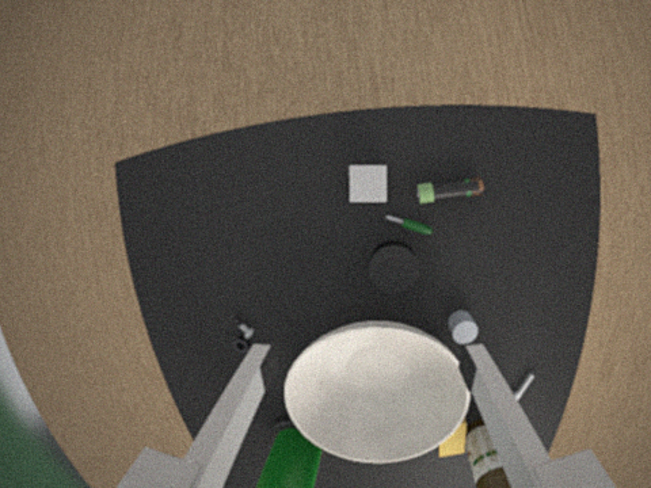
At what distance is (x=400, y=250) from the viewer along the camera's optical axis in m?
0.283

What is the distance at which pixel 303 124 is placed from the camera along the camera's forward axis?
301 millimetres

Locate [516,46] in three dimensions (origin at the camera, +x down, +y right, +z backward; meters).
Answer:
(-0.815, 0.747, -0.891)

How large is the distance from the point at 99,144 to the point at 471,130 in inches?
71.28

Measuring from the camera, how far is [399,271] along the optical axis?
28.7cm

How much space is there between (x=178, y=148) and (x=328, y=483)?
1.810 feet

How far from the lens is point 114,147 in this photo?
51.48 inches

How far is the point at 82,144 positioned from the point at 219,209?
1.756 metres

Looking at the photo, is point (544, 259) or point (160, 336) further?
point (160, 336)

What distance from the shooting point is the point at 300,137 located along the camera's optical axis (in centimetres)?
30.4

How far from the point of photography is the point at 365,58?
1027 mm

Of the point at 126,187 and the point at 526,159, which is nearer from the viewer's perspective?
the point at 526,159

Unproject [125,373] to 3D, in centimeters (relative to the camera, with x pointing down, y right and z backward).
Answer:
(85.0, -136.8, -164.2)

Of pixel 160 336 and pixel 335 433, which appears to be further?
pixel 160 336

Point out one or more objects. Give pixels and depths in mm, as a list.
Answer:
- battery [449, 190]: 271 mm
- bowl [376, 392]: 347 mm
- cylinder [463, 327]: 286 mm
- bolt [243, 327]: 351 mm
- block [368, 183]: 269 mm
- plug [412, 225]: 293 mm

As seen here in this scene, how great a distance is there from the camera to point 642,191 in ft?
2.866

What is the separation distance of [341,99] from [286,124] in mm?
888

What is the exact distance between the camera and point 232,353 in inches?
14.81
